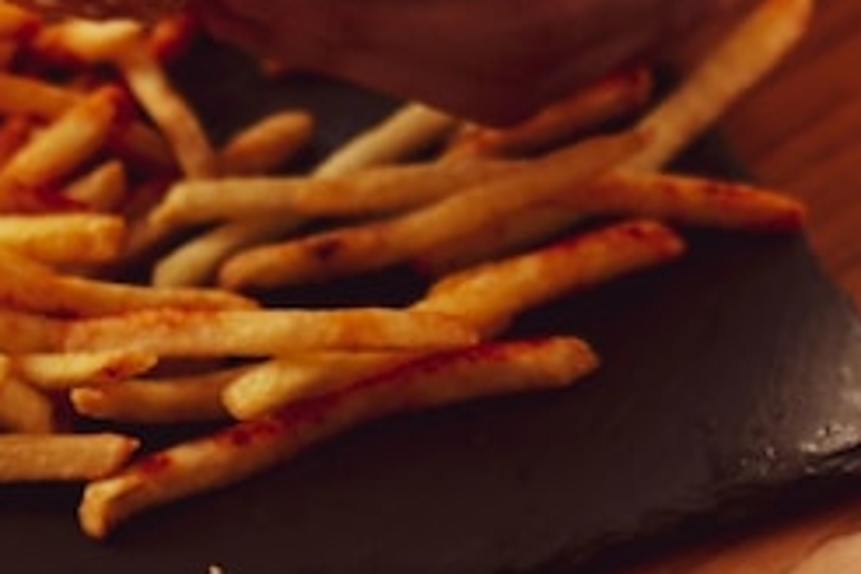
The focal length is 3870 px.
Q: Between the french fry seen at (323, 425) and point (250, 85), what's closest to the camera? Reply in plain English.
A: The french fry seen at (323, 425), it seems.
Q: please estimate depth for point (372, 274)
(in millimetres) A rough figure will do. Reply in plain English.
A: 630mm or so.
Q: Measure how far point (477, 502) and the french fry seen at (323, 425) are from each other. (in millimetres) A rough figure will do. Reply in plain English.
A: approx 26mm
